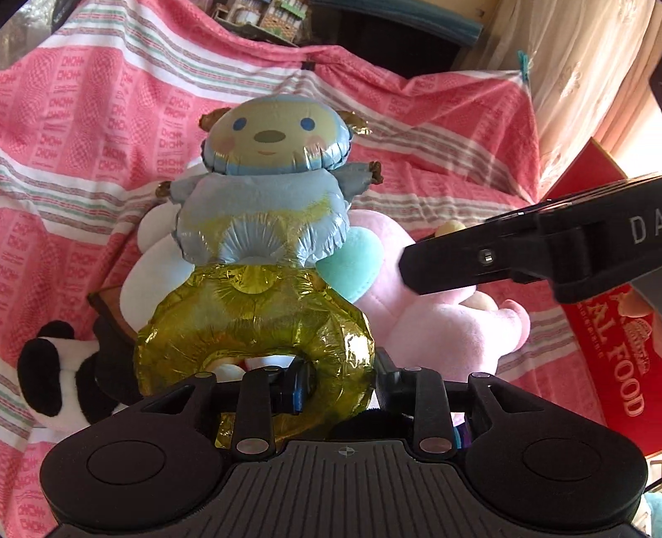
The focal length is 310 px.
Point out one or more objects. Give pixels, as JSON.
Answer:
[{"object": "crinkly gold foil ring balloon", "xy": [257, 327]}]

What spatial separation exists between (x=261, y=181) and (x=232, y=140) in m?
0.038

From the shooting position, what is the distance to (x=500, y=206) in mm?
562

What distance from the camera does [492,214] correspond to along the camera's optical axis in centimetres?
53.5

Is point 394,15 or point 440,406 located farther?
point 394,15

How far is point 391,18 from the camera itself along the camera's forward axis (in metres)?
0.481

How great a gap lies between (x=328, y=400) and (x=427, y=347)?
0.101 m

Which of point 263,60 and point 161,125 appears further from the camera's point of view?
point 263,60

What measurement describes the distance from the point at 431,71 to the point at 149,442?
0.755 meters

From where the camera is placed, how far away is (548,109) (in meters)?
0.479

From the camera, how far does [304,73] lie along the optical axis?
493 mm

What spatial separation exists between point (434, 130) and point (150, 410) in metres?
0.650

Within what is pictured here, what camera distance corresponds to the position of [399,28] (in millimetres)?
511

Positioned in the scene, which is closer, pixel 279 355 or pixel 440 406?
pixel 440 406

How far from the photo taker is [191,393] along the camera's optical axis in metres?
0.082

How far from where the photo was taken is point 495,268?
0.085m

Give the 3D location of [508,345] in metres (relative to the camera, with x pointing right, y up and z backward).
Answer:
(0.130, -0.056, -0.196)

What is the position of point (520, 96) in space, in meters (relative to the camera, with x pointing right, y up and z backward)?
(0.388, 0.364, -0.483)
